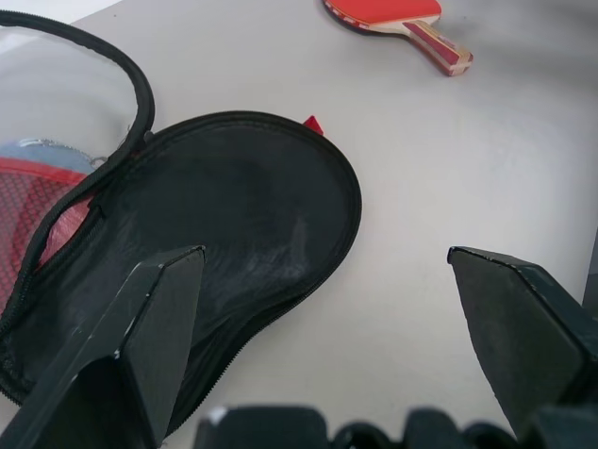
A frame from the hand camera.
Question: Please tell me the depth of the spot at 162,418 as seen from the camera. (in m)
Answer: ~0.070 m.

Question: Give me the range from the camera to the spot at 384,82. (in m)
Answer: ~0.331 m.

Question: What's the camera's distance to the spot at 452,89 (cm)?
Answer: ~33.0 cm.

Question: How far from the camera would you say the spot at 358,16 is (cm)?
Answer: ~35.5 cm.

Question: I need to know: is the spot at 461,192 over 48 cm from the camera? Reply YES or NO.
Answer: NO.

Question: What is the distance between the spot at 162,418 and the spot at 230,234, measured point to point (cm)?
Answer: ~15.7 cm.

